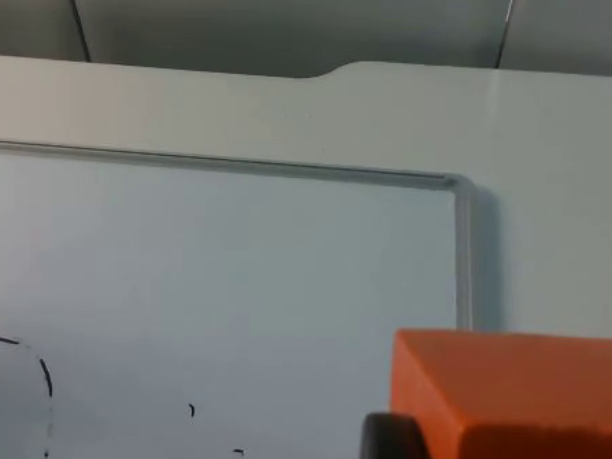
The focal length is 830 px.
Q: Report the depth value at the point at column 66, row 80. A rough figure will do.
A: 29 in
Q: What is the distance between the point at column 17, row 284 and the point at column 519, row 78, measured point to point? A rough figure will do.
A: 17 in
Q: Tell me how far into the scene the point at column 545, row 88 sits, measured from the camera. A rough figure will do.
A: 28 in
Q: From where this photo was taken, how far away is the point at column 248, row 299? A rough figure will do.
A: 23 in
